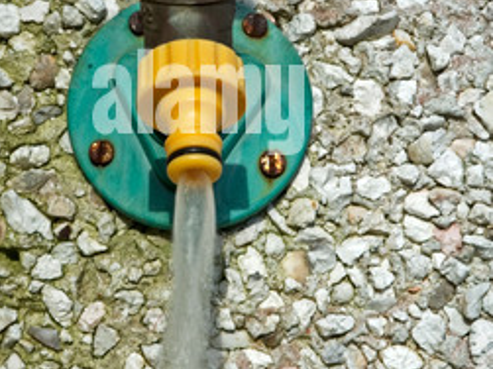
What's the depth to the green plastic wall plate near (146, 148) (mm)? Looks like 851 millimeters.
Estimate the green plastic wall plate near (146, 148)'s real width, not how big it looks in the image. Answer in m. Looks like 0.100 meters.
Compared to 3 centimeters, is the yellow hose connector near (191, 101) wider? yes
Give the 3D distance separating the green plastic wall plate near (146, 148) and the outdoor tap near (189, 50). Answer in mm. I'd say 76 millimeters.
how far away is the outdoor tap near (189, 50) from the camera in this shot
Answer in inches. About 31.0 inches.
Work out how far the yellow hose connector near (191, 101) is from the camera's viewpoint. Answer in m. Roughly 0.782 meters from the viewpoint.
